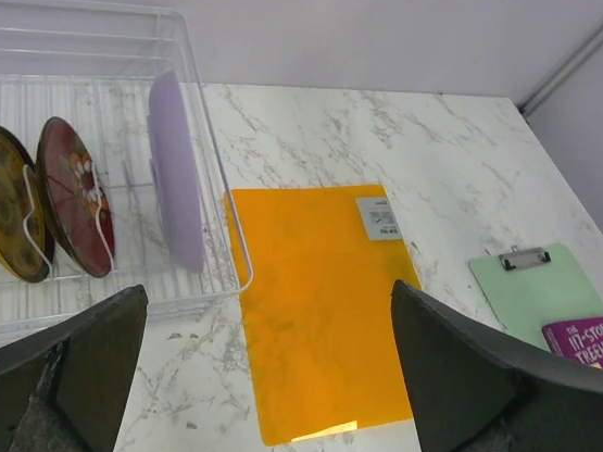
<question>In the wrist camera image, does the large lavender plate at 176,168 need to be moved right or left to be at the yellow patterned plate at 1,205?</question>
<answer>Left.</answer>
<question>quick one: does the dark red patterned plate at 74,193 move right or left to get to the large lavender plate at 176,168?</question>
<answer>Right.</answer>
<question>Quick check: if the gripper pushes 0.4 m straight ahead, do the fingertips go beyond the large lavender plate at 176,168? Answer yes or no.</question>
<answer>Yes.</answer>
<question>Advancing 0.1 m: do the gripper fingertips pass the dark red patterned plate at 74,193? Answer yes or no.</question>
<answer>No.</answer>
